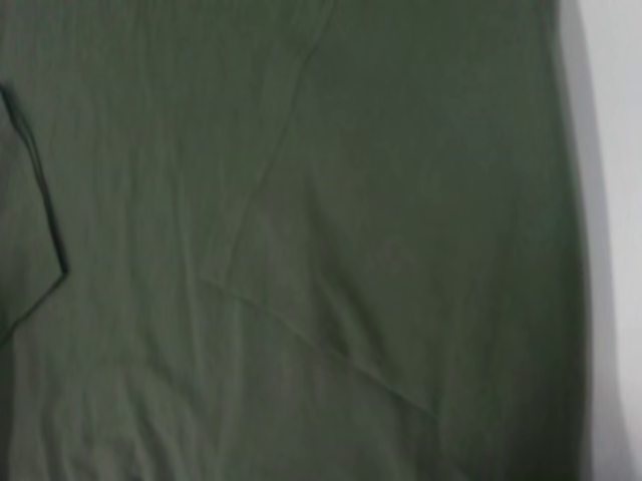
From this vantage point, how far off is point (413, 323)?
About 22.7 centimeters.
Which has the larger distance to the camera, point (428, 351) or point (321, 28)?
Point (321, 28).
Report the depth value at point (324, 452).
About 24.7 centimeters.
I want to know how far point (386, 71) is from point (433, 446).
About 14.5 centimeters.
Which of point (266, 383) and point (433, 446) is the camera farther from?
Point (266, 383).
